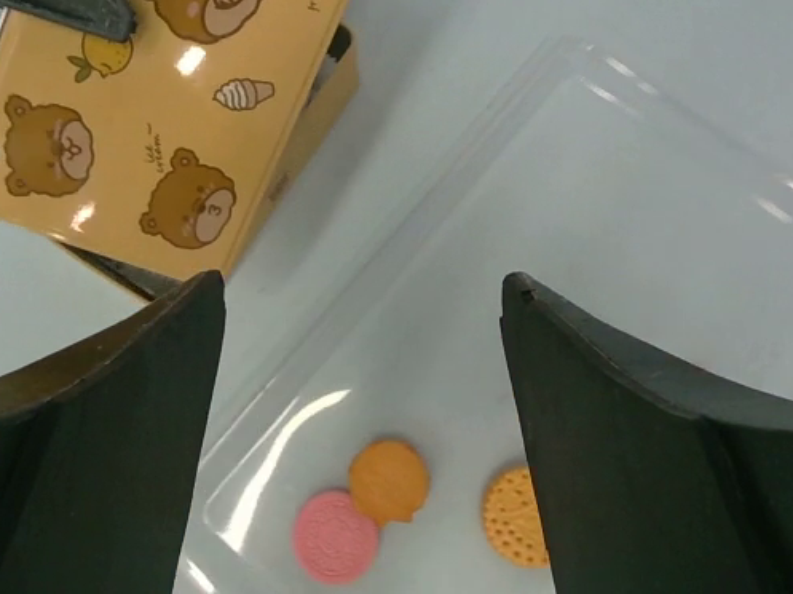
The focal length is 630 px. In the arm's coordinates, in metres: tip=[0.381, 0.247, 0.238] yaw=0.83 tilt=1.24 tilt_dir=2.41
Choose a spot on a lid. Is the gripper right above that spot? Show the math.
Lid: pixel (133, 150)
Spot straight below the gripper: (370, 376)
Offset right in the picture ≈ -0.095 m
Offset up in the picture ≈ 0.076 m
Picture right, in the arm's axes = (cos(yaw), sin(yaw)) = (cos(0.83), sin(0.83)) = (0.675, 0.738)
Picture up, in the arm's axes = (-sin(yaw), cos(yaw)) = (-0.738, 0.675)
Move = offset right × picture right + offset up × picture up = -0.095 × (0.675, 0.738) + 0.076 × (-0.738, 0.675) = (-0.120, -0.019) m
Goal = tip + move = (0.381, 0.247) + (-0.120, -0.019) = (0.261, 0.228) m
Length of the move = √((-0.120)² + (-0.019)²) = 0.121 m
Lined up (within 0.02 m)? 0.121 ≥ 0.02, so no
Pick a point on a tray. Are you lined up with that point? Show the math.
Tray: pixel (584, 182)
Spot straight below the gripper: (370, 376)
Offset right in the picture ≈ 0.130 m
Offset up in the picture ≈ 0.112 m
Picture right, in the arm's axes = (cos(yaw), sin(yaw)) = (cos(0.83), sin(0.83)) = (0.675, 0.738)
Picture up, in the arm's axes = (-sin(yaw), cos(yaw)) = (-0.738, 0.675)
Move = offset right × picture right + offset up × picture up = 0.130 × (0.675, 0.738) + 0.112 × (-0.738, 0.675) = (0.005, 0.172) m
Goal = tip + move = (0.381, 0.247) + (0.005, 0.172) = (0.386, 0.419) m
Length of the move = √(0.005² + 0.172²) = 0.172 m
Lined up (within 0.02 m)? 0.172 ≥ 0.02, so no
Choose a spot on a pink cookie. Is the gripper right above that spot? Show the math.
Pink cookie: pixel (335, 538)
Spot straight below the gripper: (370, 376)
Offset right in the picture ≈ -0.018 m
Offset up in the picture ≈ -0.083 m
Picture right, in the arm's axes = (cos(yaw), sin(yaw)) = (cos(0.83), sin(0.83)) = (0.675, 0.738)
Picture up, in the arm's axes = (-sin(yaw), cos(yaw)) = (-0.738, 0.675)
Move = offset right × picture right + offset up × picture up = -0.018 × (0.675, 0.738) + (-0.083) × (-0.738, 0.675) = (0.049, -0.069) m
Goal = tip + move = (0.381, 0.247) + (0.049, -0.069) = (0.430, 0.178) m
Length of the move = √(0.049² + (-0.069)²) = 0.085 m
Lined up (within 0.02 m)? 0.085 ≥ 0.02, so no
